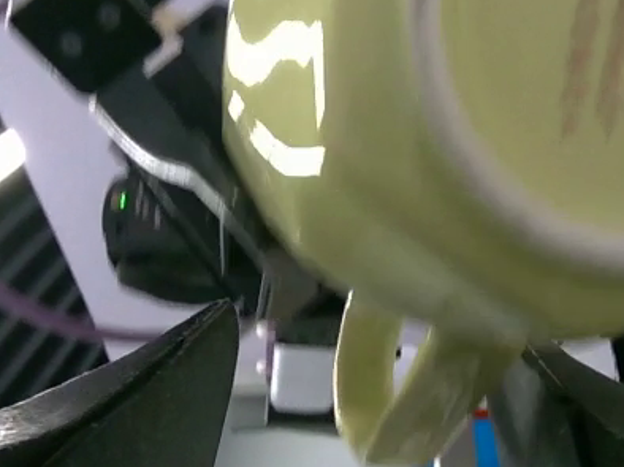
sideways move to the mug at [537, 98]: Right by 2.2 cm.
